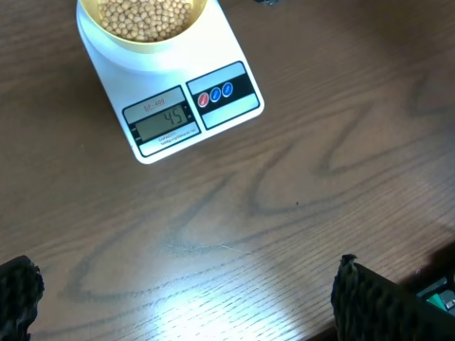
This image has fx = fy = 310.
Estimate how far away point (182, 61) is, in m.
0.320
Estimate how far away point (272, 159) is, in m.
0.348
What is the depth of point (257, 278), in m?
0.333
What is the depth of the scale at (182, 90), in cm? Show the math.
Real size ≈ 15.0 cm
Opposite edges: (104, 87), (231, 30)
Size in the image = sqrt((231 - 104)^2 + (87 - 30)^2) = 139 px
Depth = focal length * real size / size in the image = 310 * 15.0 / 139 = 33.5 cm
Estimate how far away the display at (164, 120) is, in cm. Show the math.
Real size ≈ 5.3 cm
Opposite edges: (138, 132), (184, 113)
Size in the image = sqrt((184 - 138)^2 + (132 - 113)^2) = 50 px
Depth = focal length * real size / size in the image = 310 * 5.3 / 50 = 32.9 cm
